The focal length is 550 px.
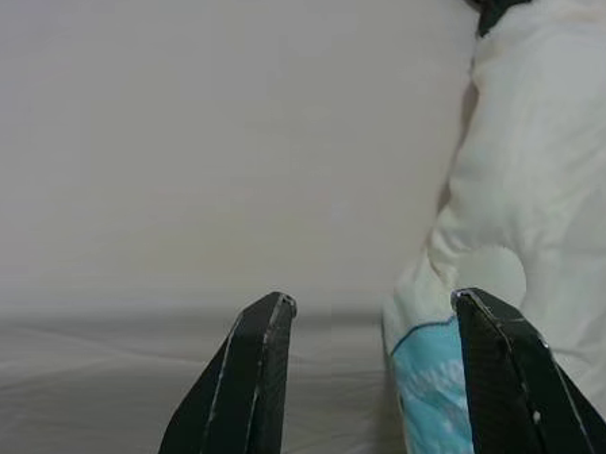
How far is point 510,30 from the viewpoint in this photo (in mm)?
391

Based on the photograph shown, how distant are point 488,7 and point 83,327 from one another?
1.300ft

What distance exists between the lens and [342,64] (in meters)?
0.410

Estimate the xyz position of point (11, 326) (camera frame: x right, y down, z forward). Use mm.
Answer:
(-159, 55, 314)

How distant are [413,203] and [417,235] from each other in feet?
0.075

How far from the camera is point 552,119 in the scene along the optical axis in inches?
11.42

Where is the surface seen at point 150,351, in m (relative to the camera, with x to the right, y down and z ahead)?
(-0.086, 0.072, 0.321)

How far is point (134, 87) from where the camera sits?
1.350 feet

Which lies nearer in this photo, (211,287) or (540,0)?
(211,287)

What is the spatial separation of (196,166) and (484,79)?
0.186 metres

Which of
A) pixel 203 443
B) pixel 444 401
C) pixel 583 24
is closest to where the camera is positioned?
pixel 203 443

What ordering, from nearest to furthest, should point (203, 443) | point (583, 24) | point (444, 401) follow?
point (203, 443), point (444, 401), point (583, 24)

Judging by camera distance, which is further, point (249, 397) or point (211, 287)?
point (211, 287)

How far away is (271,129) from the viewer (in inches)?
14.53

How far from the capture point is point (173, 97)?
0.397 m

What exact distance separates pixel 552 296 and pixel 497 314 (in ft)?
0.596

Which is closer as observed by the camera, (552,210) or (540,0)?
(552,210)

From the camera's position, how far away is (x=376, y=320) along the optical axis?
0.298 m

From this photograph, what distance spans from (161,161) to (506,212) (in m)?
0.206

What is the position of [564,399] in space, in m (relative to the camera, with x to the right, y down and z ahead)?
(0.035, 0.023, 0.073)

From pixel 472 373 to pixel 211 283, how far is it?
22.6 centimetres

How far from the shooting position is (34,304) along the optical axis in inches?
12.40

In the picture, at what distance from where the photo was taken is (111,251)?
31.3cm
